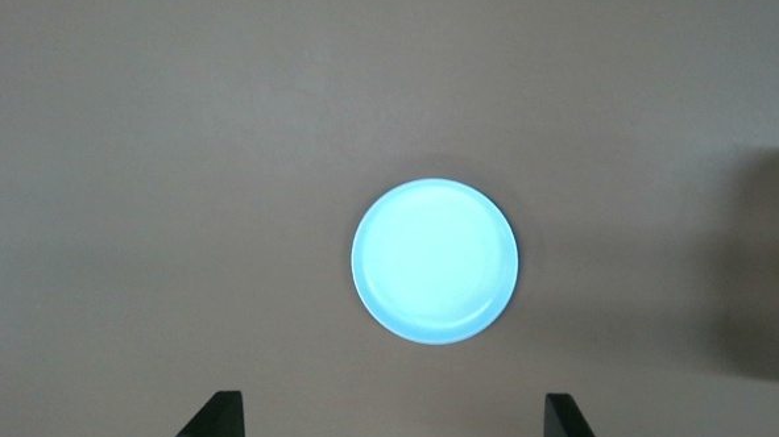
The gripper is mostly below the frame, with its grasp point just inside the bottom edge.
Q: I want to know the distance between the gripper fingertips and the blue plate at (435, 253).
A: 41.9 cm
